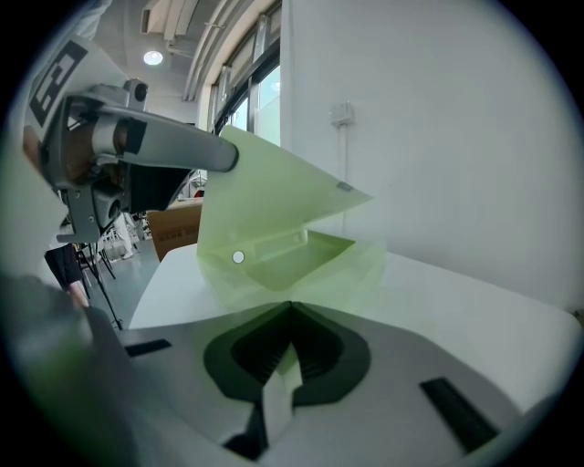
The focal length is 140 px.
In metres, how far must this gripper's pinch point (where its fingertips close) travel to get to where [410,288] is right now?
0.25

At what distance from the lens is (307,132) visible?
0.57 m

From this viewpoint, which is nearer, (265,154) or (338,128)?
(265,154)

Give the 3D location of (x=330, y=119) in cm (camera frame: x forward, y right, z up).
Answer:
(44.9, 14.6, 46.2)

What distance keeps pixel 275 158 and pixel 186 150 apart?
67 millimetres

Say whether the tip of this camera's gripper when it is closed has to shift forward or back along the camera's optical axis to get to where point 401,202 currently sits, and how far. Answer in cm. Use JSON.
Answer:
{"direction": "forward", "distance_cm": 26.0}

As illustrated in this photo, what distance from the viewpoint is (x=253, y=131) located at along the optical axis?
1429 millimetres

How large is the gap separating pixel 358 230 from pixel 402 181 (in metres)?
0.23

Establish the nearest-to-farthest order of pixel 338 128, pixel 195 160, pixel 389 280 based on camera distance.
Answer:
pixel 195 160, pixel 389 280, pixel 338 128

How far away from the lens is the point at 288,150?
2.145ft

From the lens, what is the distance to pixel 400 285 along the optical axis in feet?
0.72

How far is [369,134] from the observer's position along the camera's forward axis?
0.39 metres

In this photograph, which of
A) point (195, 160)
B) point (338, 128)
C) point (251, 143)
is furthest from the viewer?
point (338, 128)

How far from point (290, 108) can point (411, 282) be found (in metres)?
0.89

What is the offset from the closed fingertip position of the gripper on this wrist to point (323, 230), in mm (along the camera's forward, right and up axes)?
(513, 139, 64)

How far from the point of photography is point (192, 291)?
224 mm

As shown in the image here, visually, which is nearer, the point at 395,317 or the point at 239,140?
the point at 239,140

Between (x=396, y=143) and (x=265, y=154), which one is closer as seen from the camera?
(x=265, y=154)

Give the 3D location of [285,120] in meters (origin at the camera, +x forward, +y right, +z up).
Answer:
(0.622, -0.053, 0.612)

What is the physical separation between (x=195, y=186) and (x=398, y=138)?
131.62 inches

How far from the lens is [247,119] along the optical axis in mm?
1383

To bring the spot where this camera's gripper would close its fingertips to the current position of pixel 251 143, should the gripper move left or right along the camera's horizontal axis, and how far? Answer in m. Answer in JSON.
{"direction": "left", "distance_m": 0.026}

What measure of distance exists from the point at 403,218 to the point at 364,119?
1.246 feet

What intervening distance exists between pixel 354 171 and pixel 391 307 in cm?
46.0

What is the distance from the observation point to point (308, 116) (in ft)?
1.76

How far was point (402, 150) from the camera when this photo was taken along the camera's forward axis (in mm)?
324

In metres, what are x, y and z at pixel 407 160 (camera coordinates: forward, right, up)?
(0.323, 0.350, 0.223)
